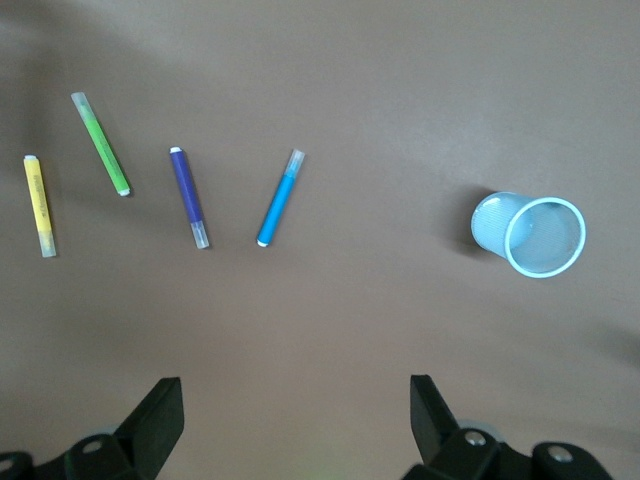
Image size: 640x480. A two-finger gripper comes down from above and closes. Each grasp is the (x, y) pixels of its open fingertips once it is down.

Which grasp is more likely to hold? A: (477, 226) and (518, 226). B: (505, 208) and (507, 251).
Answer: A

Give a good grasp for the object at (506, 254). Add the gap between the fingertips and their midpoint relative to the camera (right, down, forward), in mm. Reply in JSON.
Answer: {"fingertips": [[492, 258], [533, 189]], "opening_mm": 90, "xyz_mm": [219, -19, 442]}

